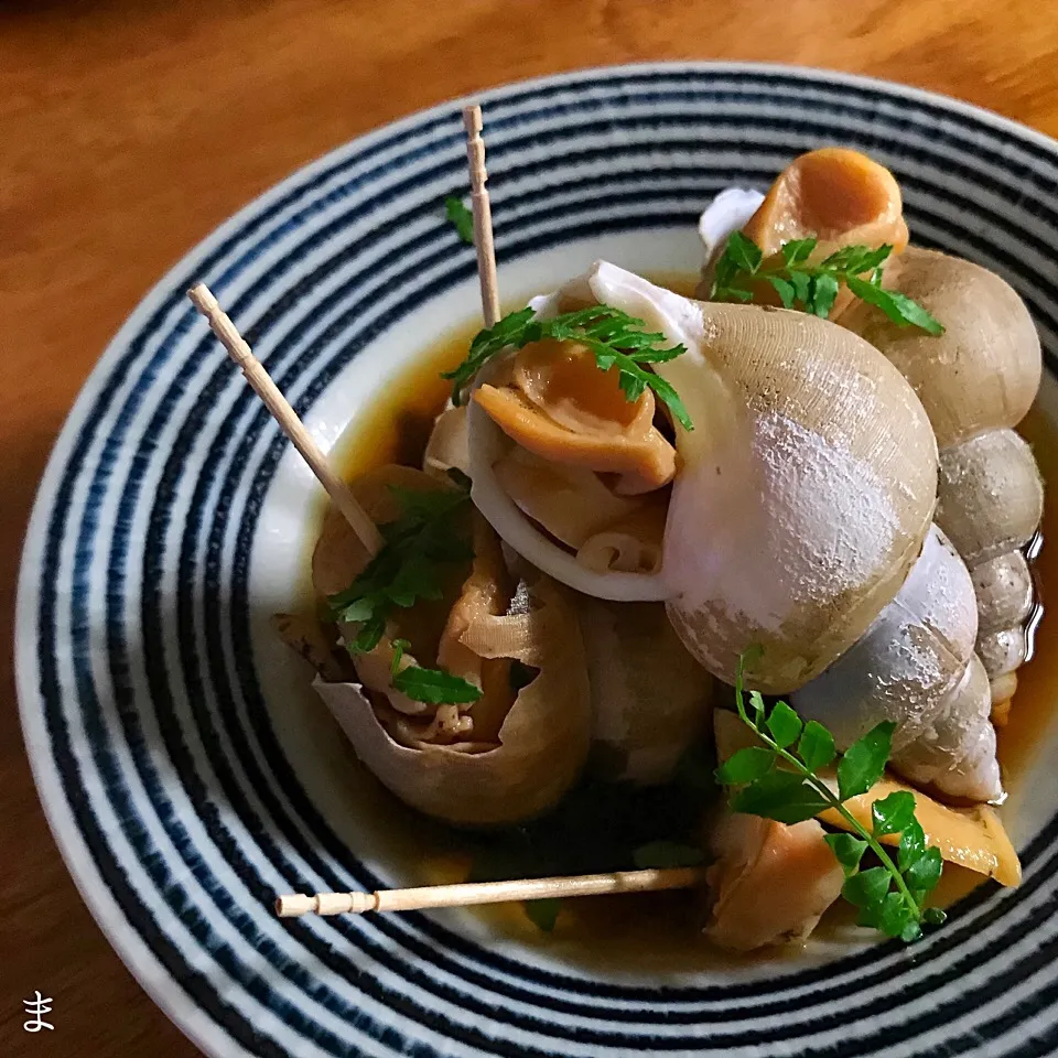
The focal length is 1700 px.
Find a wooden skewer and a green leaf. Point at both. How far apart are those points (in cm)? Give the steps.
Wooden skewer: pixel (490, 894), depth ≈ 21.7 cm
Green leaf: pixel (593, 334), depth ≈ 20.4 cm
Gap in the image plane ≈ 7.1 cm
Depth gap = 21.7 - 20.4 = 1.3 cm
Straight-line distance = √(gap in the image plane² + depth gap²) = √(7.1² + 1.3²) = 7.2 cm
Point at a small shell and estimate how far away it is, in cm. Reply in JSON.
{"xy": [475, 648], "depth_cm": 22.3}
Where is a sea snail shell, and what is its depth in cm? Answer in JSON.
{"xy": [759, 484], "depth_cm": 20.4}
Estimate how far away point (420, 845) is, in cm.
24.7
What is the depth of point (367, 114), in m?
0.327
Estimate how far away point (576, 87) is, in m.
0.295
